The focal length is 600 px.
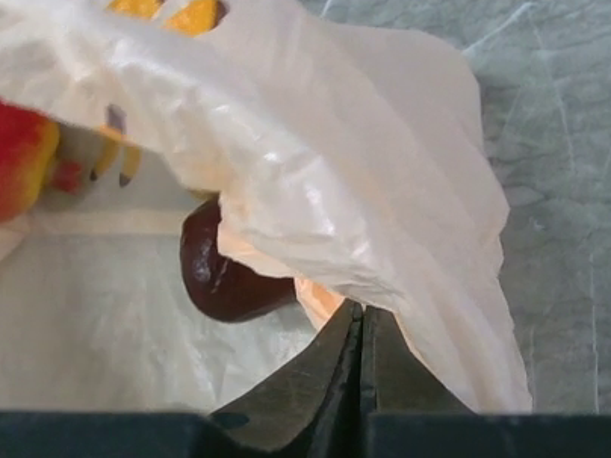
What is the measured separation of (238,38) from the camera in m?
0.129

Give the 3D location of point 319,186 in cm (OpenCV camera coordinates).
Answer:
(0.3, -0.8, 11.5)

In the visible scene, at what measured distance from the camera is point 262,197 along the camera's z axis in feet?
0.388

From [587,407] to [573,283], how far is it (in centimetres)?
4.6

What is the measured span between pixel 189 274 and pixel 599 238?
156mm

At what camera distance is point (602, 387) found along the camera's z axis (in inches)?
8.01

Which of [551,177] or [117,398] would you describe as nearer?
[551,177]

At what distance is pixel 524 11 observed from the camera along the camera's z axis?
0.740 feet

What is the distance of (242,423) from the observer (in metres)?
0.075

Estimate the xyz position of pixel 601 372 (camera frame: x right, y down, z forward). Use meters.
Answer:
(0.108, 0.053, 0.204)

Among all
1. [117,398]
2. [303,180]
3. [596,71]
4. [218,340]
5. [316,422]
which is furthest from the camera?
[117,398]

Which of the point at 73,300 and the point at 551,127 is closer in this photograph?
the point at 551,127

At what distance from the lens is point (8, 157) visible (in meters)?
0.283

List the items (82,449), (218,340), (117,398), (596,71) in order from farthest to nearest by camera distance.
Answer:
(117,398) > (218,340) > (596,71) > (82,449)

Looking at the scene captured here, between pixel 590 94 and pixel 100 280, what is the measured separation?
246mm

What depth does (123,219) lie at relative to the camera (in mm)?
309

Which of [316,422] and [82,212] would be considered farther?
[82,212]

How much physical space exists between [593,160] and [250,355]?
167 millimetres

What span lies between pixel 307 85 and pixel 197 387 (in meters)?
0.193

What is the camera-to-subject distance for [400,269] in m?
0.114

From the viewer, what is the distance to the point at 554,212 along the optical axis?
215mm

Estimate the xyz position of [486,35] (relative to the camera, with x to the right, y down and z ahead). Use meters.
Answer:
(0.072, -0.078, 0.232)

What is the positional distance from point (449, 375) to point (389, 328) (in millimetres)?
15
